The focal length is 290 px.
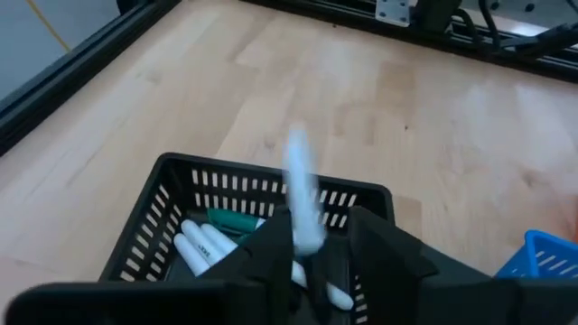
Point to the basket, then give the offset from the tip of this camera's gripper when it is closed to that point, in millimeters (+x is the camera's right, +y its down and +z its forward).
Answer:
[172,212], offset (-94, 14, 96)

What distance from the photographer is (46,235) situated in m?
0.21

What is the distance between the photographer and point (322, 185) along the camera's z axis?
200mm

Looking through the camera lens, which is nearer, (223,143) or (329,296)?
(329,296)

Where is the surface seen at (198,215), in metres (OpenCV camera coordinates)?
(-0.072, 0.039, 0.227)

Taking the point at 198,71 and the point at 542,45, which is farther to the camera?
the point at 542,45

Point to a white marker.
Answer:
(302, 195)

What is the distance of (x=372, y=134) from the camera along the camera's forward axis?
0.31 m

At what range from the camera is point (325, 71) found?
1.234 ft

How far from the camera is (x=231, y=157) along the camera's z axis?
0.27 meters

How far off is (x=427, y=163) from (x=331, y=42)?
0.23 meters

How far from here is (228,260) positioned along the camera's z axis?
6.7 centimetres

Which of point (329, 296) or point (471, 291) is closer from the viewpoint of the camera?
point (471, 291)

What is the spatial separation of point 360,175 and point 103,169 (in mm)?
228

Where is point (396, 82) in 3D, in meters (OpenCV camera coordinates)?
(0.136, -0.108, 0.379)

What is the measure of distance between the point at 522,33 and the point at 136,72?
61.7 cm

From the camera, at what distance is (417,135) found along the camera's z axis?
32.0cm

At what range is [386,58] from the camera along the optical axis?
1.357ft

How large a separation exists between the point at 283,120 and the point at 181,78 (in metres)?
0.13
